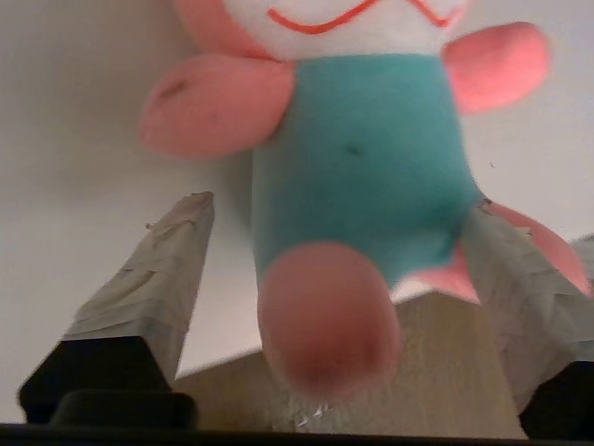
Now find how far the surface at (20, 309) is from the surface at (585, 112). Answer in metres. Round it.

0.35 metres

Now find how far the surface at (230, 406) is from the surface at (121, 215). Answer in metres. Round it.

0.66 metres

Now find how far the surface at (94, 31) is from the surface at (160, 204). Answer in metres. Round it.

0.06 metres

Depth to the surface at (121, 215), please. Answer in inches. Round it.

6 inches

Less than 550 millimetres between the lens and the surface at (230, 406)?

no

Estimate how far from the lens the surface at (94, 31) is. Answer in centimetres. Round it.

14 centimetres

